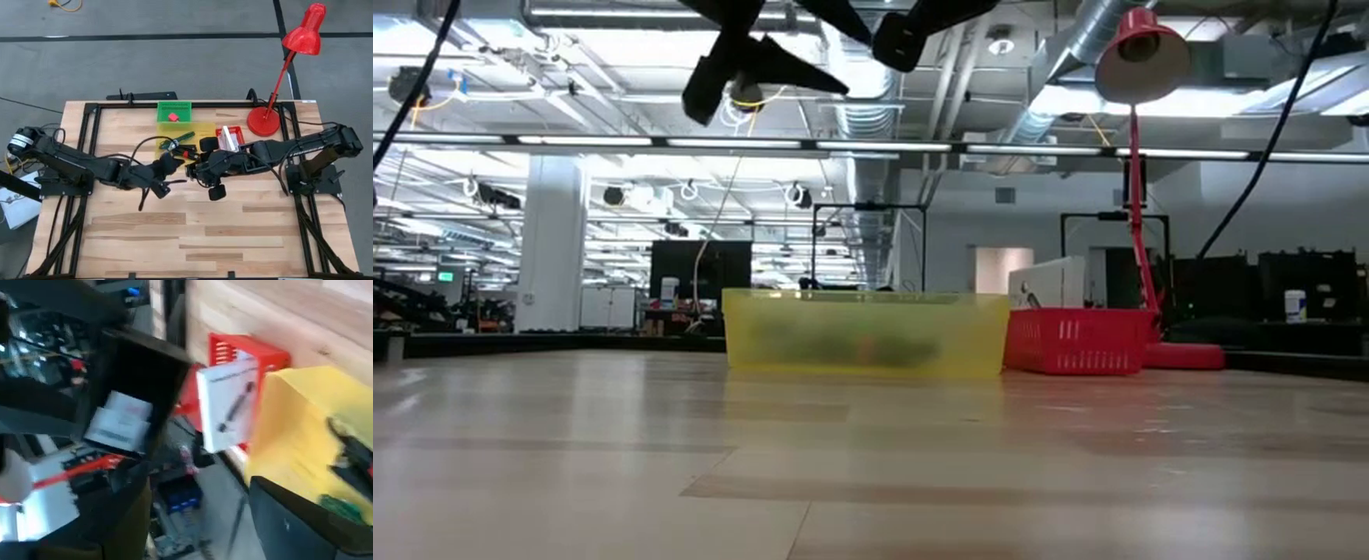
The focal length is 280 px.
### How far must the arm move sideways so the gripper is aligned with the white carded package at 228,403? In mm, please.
57 right

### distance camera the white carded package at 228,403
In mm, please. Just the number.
367

